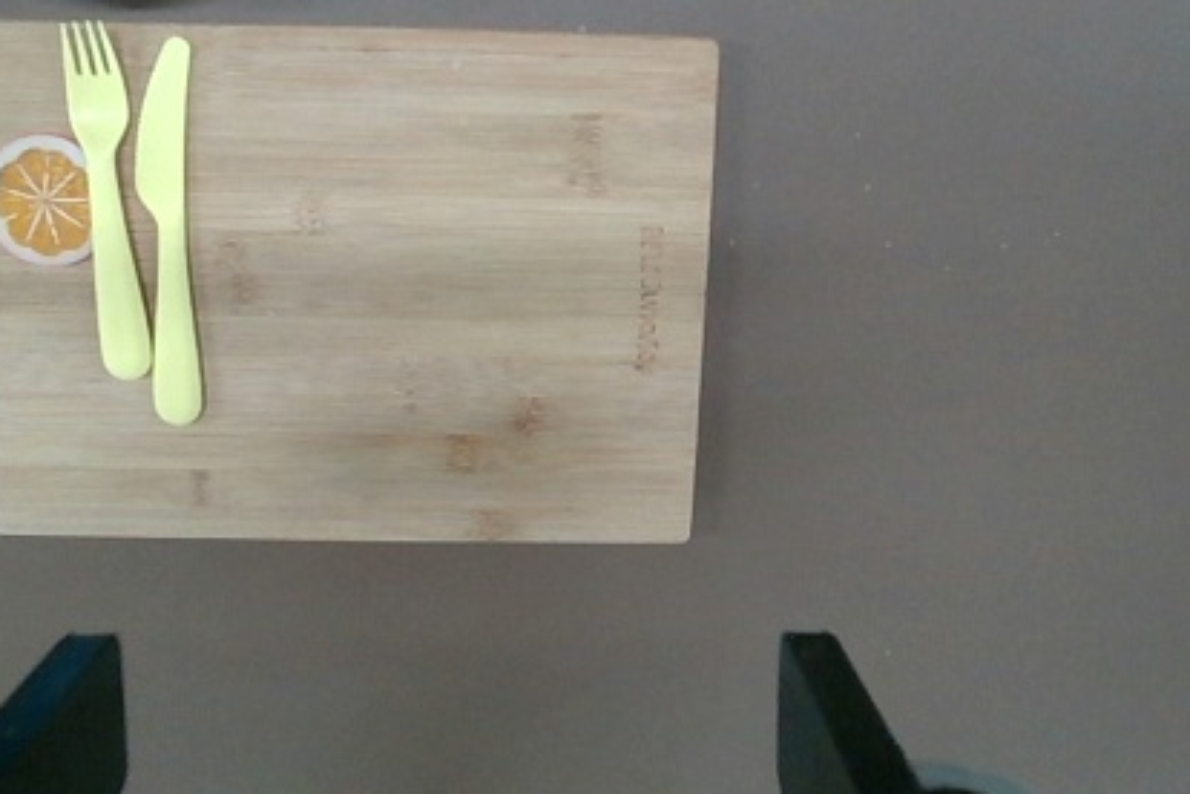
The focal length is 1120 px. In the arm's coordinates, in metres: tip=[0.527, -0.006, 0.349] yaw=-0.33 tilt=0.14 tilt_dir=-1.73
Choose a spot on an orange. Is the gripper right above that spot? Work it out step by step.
Orange: pixel (38, 208)
Going straight down, the gripper lands at: (482, 208)
Error right in the picture ≈ -0.194 m
Error up in the picture ≈ 0.005 m
Picture right, in the arm's axes = (cos(yaw), sin(yaw)) = (cos(-0.33), sin(-0.33)) = (0.946, -0.324)
Picture up, in the arm's axes = (-sin(yaw), cos(yaw)) = (0.324, 0.946)
Move = error right · picture right + error up · picture up = -0.194 · (0.946, -0.324) + 0.005 · (0.324, 0.946) = (-0.182, 0.068) m
Goal = tip + move = (0.527, -0.006) + (-0.182, 0.068) = (0.345, 0.062) m
Distance to move = √((-0.182)² + 0.068²) = 0.194 m
Lined up (within 0.02 m)? 0.194 ≥ 0.02, so no
